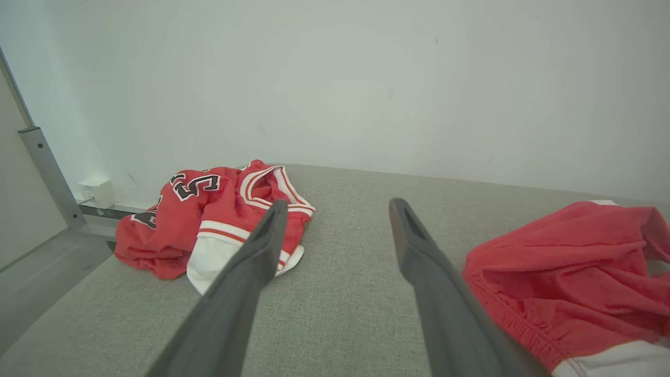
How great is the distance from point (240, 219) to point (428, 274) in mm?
218

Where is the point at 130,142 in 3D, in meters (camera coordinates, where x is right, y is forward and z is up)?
(-0.621, 0.730, 0.177)

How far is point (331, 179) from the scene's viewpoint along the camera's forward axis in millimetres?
450

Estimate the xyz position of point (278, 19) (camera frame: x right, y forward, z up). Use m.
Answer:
(-0.131, 0.549, 0.406)

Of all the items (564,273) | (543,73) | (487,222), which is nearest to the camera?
(564,273)

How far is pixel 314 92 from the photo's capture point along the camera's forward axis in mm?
607

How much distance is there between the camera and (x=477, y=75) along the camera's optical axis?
54.6 centimetres

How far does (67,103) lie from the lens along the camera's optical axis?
70.3 centimetres

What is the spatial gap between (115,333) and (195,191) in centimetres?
15.2

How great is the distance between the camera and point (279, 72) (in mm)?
596

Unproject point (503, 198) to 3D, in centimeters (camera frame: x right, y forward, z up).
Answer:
(27.6, 41.1, 0.5)

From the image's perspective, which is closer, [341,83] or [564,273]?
[564,273]

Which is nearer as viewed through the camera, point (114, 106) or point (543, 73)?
point (543, 73)

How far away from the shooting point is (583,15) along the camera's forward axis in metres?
0.471

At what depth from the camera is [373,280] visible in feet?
0.828

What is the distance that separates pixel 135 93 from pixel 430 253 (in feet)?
2.889

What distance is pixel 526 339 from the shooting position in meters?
0.185

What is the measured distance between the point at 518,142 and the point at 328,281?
60.2 centimetres

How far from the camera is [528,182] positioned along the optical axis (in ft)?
2.065

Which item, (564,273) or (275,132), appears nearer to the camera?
(564,273)

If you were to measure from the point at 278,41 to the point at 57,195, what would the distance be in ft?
2.425

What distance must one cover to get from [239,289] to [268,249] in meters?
0.017

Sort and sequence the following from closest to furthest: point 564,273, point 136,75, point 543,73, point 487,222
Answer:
point 564,273 < point 487,222 < point 543,73 < point 136,75
